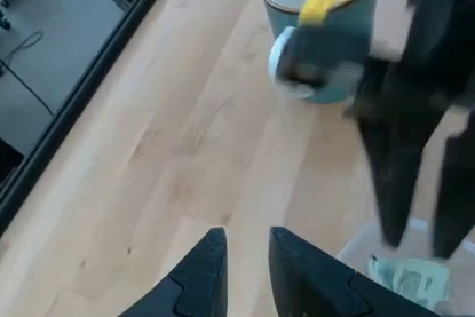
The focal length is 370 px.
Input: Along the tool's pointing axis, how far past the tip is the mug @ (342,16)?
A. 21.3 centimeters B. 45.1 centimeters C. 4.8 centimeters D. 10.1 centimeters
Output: A. 21.3 centimeters
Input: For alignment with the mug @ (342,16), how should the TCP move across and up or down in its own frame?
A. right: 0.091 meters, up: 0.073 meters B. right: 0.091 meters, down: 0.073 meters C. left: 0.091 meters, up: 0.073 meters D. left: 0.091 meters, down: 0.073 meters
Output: A. right: 0.091 meters, up: 0.073 meters
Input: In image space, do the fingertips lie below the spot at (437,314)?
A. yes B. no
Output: B. no
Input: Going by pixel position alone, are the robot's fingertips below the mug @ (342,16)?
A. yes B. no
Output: A. yes
